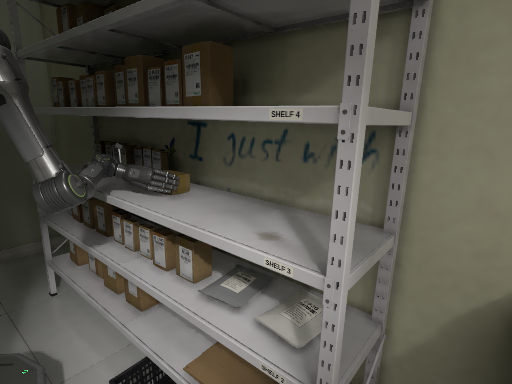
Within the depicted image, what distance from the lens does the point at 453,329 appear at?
2.858 feet

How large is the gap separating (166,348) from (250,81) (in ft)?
3.74

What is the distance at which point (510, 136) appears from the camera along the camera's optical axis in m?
0.72

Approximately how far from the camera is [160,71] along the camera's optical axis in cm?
108.7

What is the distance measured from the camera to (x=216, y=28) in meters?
1.09

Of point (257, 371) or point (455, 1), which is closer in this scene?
point (455, 1)

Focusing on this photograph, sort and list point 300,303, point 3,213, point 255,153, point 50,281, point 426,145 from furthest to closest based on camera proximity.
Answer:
point 3,213 > point 50,281 > point 255,153 > point 300,303 > point 426,145

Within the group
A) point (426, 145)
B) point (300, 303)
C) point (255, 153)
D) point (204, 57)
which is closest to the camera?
point (426, 145)

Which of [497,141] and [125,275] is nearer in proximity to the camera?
[497,141]

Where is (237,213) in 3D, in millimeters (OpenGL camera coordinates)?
(-65, -75, -1064)

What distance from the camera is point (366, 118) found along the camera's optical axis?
562mm

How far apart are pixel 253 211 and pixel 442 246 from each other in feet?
1.94

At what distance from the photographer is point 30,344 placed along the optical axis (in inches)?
63.64

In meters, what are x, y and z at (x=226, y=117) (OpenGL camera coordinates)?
(-0.073, 0.184, -0.752)

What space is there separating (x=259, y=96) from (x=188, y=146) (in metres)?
0.50

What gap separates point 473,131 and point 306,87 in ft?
1.67

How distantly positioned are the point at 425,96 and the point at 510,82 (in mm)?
176

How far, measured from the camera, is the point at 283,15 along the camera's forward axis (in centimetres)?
93.5

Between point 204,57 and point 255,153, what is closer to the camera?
point 204,57

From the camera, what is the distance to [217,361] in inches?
46.31

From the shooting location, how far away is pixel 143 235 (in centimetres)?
136.8

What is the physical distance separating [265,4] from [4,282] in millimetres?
2570

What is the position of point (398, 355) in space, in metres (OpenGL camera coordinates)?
(0.463, -0.532, -0.988)
